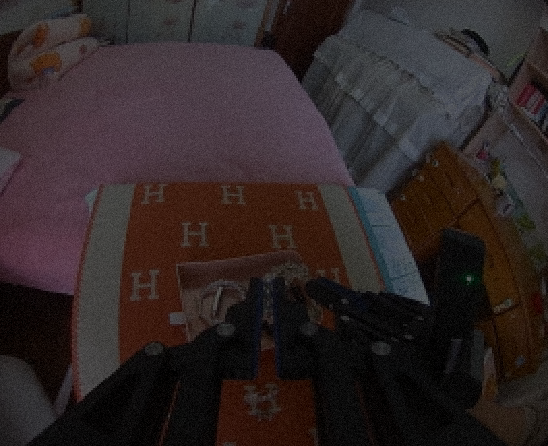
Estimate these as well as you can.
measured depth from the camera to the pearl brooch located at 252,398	24 cm
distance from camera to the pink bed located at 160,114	71 cm
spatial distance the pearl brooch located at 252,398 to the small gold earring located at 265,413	3 cm
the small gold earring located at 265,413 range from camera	23 cm
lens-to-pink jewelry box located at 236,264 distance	32 cm
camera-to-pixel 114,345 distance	23 cm
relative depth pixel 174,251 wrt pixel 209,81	-59 cm
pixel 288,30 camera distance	228 cm
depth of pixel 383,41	118 cm
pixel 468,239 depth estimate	9 cm
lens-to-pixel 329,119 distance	160 cm
